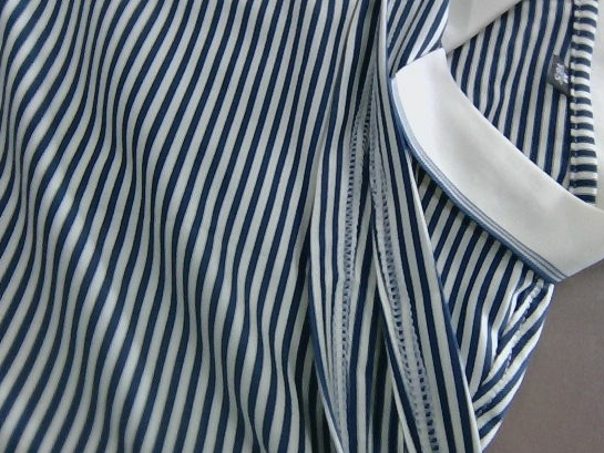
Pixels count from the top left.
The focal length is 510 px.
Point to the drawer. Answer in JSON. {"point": null}
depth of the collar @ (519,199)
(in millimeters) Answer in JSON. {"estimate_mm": 205}
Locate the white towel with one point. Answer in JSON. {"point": null}
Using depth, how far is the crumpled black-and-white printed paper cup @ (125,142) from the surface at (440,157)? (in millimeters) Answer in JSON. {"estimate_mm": null}
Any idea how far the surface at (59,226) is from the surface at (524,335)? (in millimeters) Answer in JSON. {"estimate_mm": 179}
